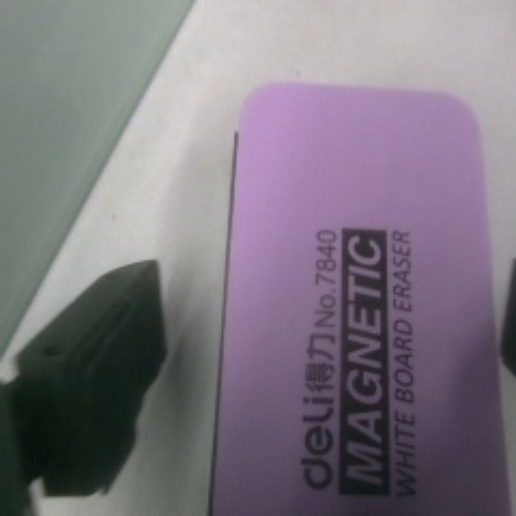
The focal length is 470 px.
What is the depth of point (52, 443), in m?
0.060
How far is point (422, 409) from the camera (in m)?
0.084
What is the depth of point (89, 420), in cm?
6.1
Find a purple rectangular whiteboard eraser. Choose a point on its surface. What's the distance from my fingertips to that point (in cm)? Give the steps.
Where the fingertips would meet: pixel (328, 289), depth ≈ 11.4 cm
Purple rectangular whiteboard eraser: pixel (360, 424), depth ≈ 8.2 cm
Ahead = object depth − fingertip depth = 8.2 − 11.4 = -3.2 cm
Right of the fingertips ≈ 0.3 cm
Down from the fingertips ≈ 2.2 cm
Total distance = √(ahead² + right² + down²) = √((-3.2)² + 0.3² + 2.2²) = 3.9 cm
